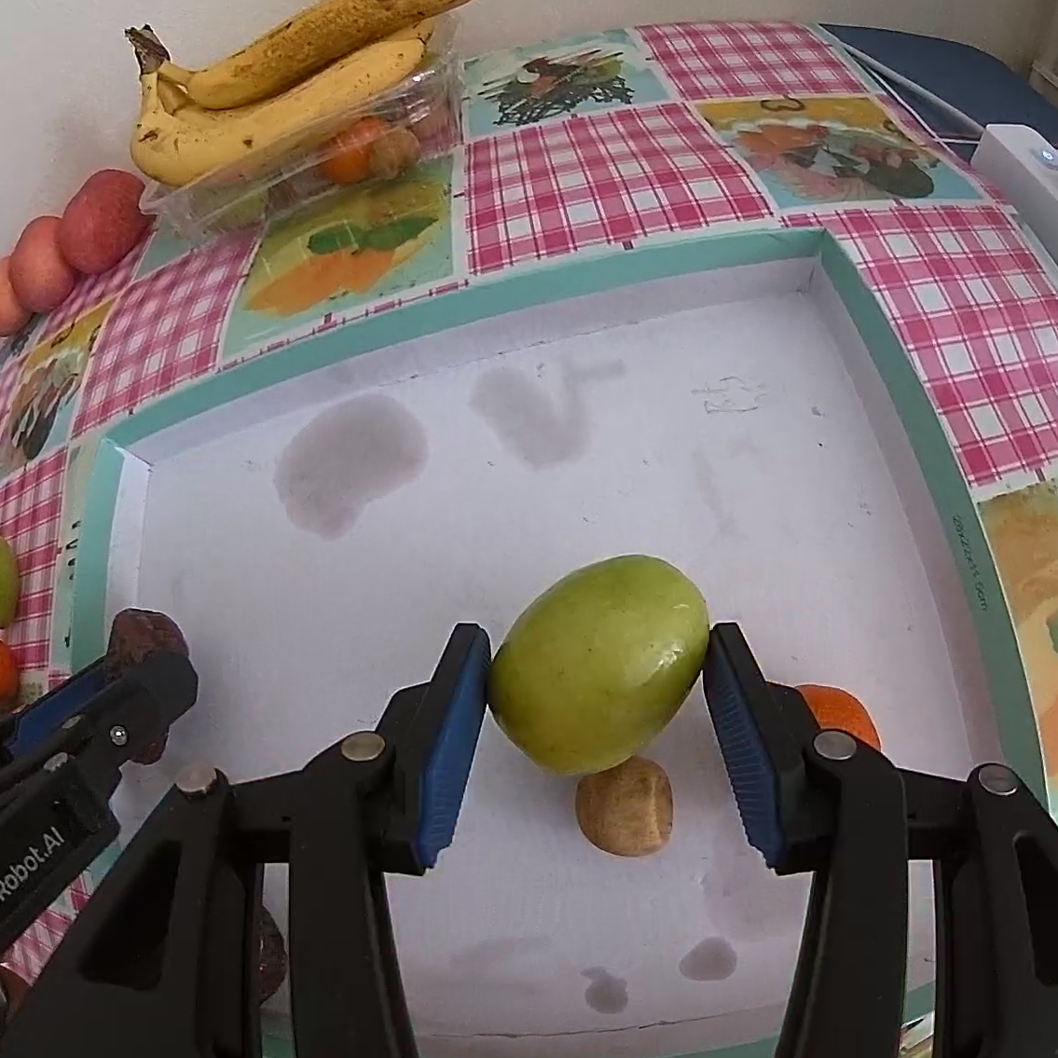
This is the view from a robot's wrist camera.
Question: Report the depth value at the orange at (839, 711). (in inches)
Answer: 4.5 in

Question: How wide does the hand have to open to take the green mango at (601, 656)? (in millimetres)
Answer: 49 mm

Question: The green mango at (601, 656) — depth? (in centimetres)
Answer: 10.4 cm

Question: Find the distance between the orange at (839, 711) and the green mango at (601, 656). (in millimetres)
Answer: 58 mm

